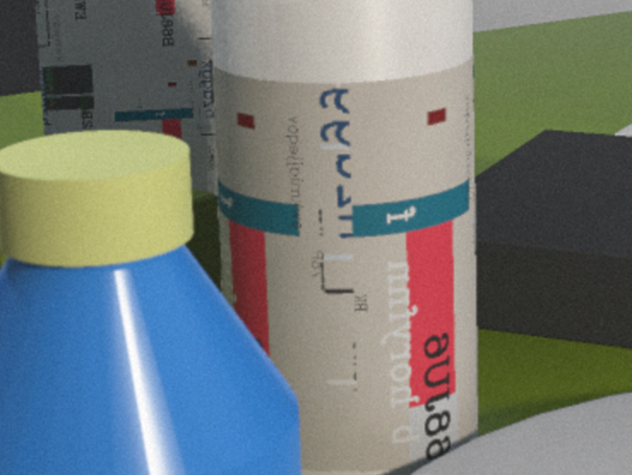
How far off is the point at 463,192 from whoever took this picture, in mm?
467mm
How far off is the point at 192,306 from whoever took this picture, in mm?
283mm
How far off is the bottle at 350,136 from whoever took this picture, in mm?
445mm
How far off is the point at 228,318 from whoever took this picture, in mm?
291mm
